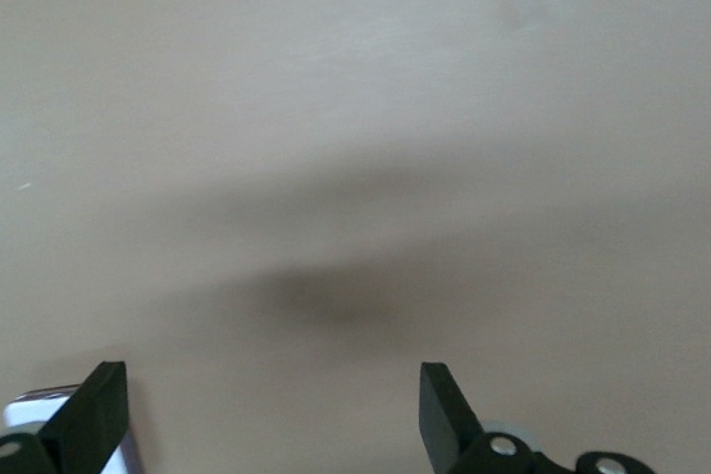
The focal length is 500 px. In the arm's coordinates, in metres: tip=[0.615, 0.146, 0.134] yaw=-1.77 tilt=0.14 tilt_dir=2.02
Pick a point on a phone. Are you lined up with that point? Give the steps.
Phone: at (35, 408)
Where the gripper would land: (314, 247)
Error right in the picture ≈ -0.185 m
Error up in the picture ≈ -0.107 m
Picture right, in the arm's axes = (cos(yaw), sin(yaw)) = (cos(-1.77), sin(-1.77)) = (-0.198, -0.980)
Picture up, in the arm's axes = (-sin(yaw), cos(yaw)) = (0.980, -0.198)
Move = error right × picture right + error up × picture up = -0.185 × (-0.198, -0.980) + (-0.107) × (0.980, -0.198) = (-0.068, 0.202) m
New position = tip + move = (0.615, 0.146) + (-0.068, 0.202) = (0.547, 0.348) m
Distance to move = √((-0.068)² + 0.202²) = 0.213 m
Lined up (within 0.02 m)? 0.213 ≥ 0.02, so no
